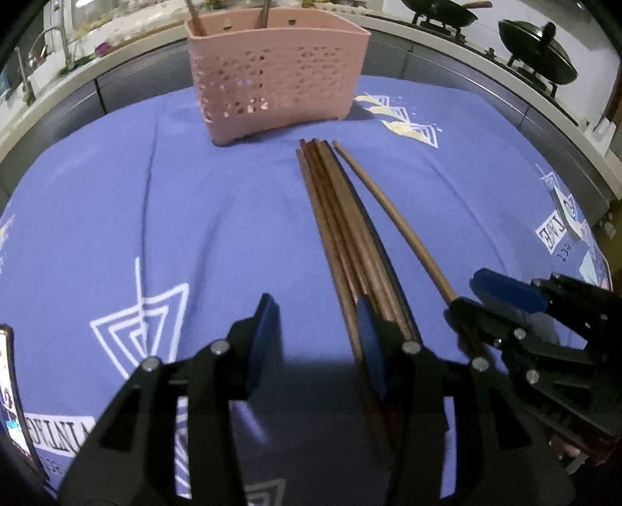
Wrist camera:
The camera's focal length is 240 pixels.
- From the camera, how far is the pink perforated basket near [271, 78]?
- 16.1cm or so.
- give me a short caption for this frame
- Gripper over chopsticks on a table
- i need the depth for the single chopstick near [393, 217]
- Its depth is about 16.7cm.
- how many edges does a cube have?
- A cube has 12 edges.
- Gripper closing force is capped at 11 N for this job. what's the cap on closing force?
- 11 N
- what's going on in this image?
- Black gripper fingers are over a cloth-covered table holding a bundle of brown sticks and a perforated basket, with a kitchen counter behind.
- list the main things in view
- chopsticks, pink basket, blue tablecloth, black grippers, phone, pans, counter
